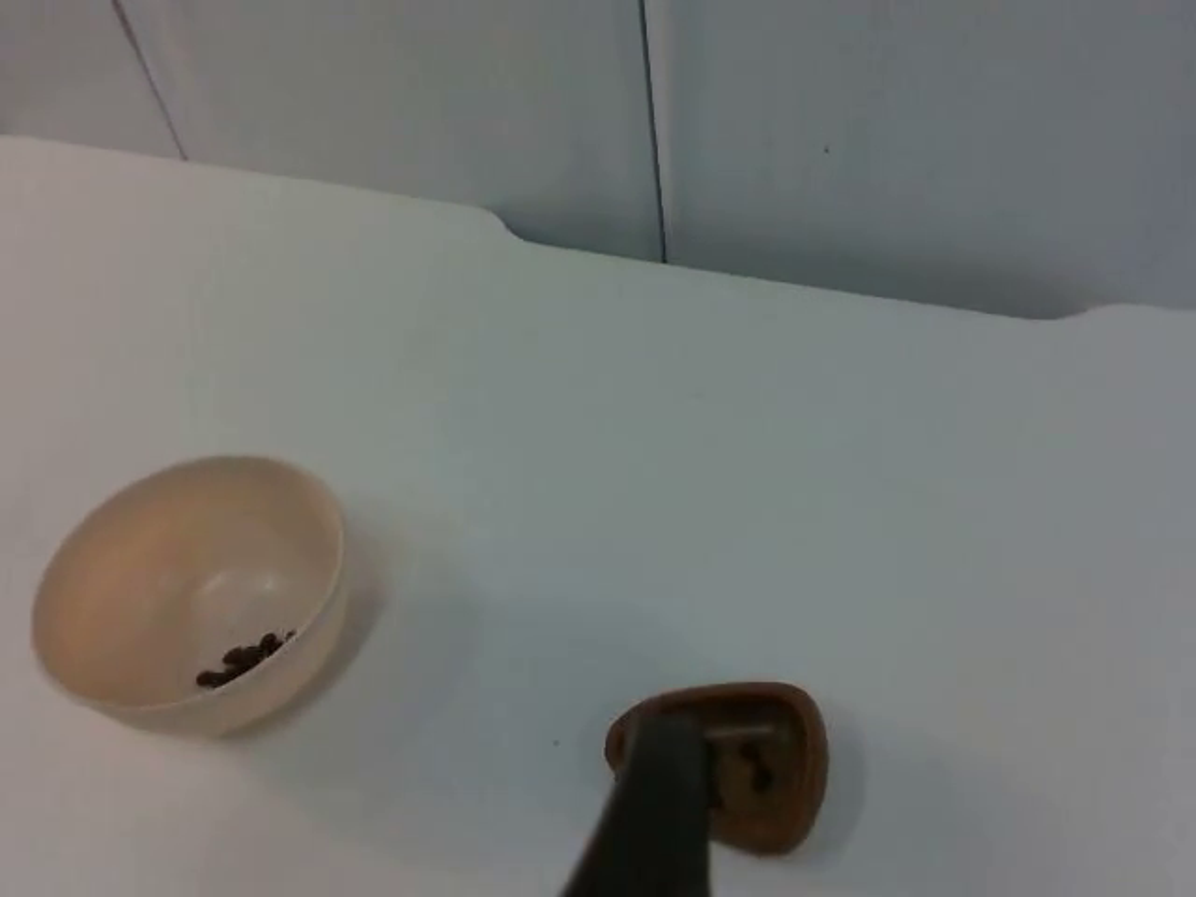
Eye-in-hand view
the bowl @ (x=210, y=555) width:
14cm.
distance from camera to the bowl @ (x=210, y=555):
59cm.
